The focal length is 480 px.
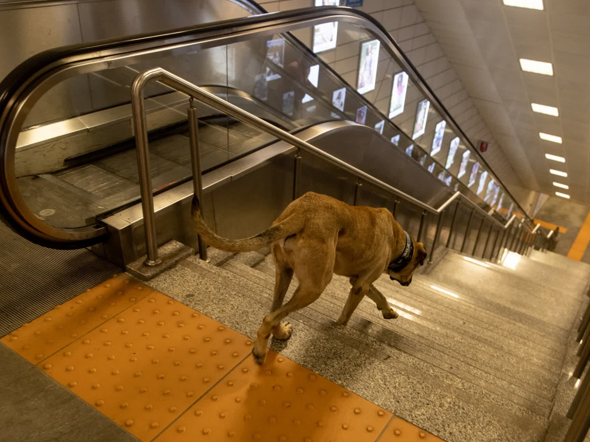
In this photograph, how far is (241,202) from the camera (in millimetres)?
3638

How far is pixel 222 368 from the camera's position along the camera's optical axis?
2220 millimetres

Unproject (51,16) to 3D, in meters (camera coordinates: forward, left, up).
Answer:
(4.08, 2.01, 1.69)

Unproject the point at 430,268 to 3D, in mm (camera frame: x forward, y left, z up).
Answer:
(5862, -1659, -579)

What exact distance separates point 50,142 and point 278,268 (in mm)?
1624

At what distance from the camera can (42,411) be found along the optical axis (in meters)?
1.90

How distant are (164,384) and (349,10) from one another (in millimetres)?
3466

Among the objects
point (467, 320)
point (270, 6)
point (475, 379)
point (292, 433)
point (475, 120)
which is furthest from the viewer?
point (475, 120)

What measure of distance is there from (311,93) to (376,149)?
1.50 metres

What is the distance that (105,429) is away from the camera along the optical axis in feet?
6.12

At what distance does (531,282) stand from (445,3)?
5.64 metres

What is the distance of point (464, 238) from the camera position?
794cm

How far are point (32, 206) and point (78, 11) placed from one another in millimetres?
2557

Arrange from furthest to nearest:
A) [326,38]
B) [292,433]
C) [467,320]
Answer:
[326,38], [467,320], [292,433]

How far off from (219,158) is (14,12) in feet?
6.80

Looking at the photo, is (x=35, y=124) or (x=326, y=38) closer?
(x=35, y=124)

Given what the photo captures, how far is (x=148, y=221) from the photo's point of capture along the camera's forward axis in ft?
8.85

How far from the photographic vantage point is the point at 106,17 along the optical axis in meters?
4.48

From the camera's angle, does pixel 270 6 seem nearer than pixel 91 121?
No

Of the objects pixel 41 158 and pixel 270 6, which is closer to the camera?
pixel 41 158

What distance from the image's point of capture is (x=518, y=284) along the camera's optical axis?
20.5 ft

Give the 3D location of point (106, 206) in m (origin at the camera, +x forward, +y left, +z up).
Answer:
(2.84, 1.09, 0.09)

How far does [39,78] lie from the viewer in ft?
6.69
